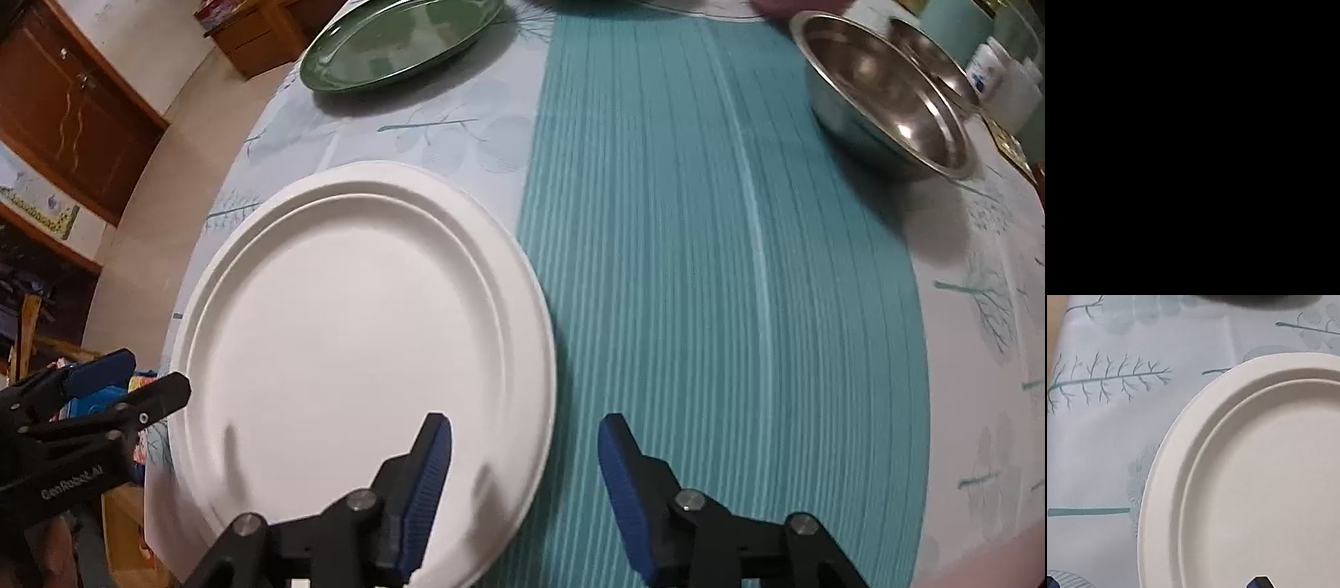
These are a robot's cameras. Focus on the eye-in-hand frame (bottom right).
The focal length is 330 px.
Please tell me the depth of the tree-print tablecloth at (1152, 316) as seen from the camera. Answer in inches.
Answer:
8.5 in.
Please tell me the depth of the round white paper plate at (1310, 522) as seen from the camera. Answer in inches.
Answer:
6.0 in.
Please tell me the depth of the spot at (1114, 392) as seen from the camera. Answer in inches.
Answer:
7.3 in.
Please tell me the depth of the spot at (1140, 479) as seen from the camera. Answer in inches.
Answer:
6.4 in.
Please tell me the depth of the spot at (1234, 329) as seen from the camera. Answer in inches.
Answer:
8.6 in.
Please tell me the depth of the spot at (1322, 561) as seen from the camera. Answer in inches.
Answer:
5.7 in.
